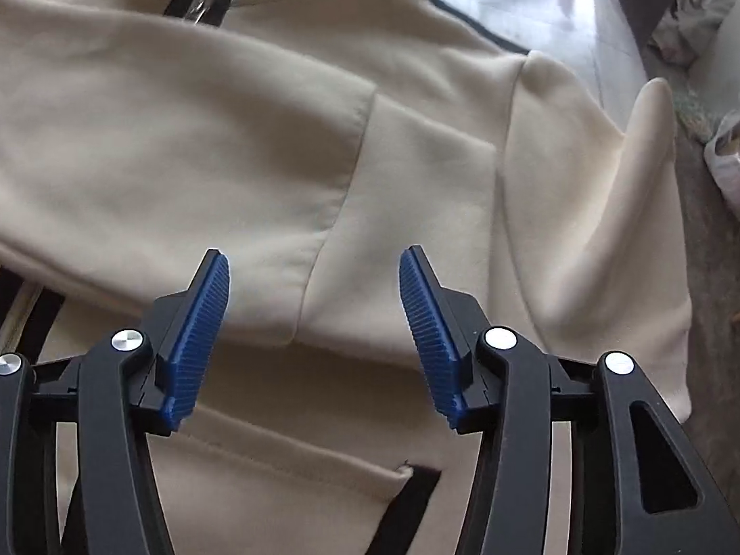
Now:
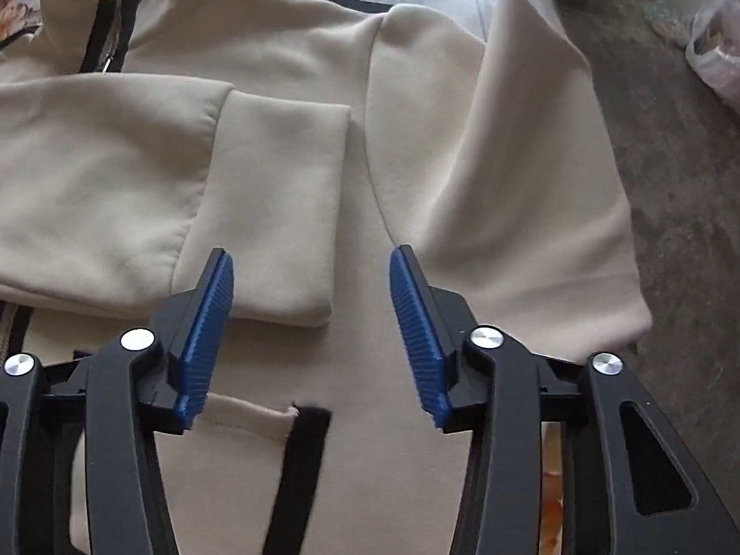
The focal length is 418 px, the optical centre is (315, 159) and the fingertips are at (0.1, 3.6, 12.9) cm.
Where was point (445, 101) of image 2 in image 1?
[574, 167]
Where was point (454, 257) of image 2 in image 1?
[578, 329]
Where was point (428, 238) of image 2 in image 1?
[561, 308]
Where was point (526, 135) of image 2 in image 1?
[638, 220]
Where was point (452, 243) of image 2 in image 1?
[581, 317]
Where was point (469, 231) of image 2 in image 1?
[595, 308]
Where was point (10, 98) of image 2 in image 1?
[69, 22]
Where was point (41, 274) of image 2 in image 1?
[93, 259]
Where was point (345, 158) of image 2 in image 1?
[493, 203]
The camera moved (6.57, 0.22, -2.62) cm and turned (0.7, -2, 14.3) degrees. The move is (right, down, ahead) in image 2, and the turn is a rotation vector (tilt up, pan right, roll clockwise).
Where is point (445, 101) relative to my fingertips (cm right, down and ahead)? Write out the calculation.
Same point in image 1: (574, 167)
Lens distortion: too large to triangulate
Depth ≈ 18.8 cm
Right of the camera ≈ 6.1 cm
Down from the camera ≈ -2.7 cm
From the fingertips = (right, down, depth) - fingertips = (6.1, -2.7, 18.8) - (0.1, 3.6, 12.9) = (6.0, -6.3, 5.9) cm
Would the fingertips close on that exact spot? no
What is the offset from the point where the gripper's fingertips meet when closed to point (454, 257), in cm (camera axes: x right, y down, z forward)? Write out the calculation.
Same point in image 1: (578, 329)
Lens distortion: too large to triangulate
Depth ≈ 15.0 cm
Right of the camera ≈ 5.3 cm
Down from the camera ≈ 3.7 cm
From the fingertips = (right, down, depth) - fingertips = (5.3, 3.7, 15.0) - (0.1, 3.6, 12.9) = (5.2, 0.1, 2.1) cm
Would the fingertips close on that exact spot? no
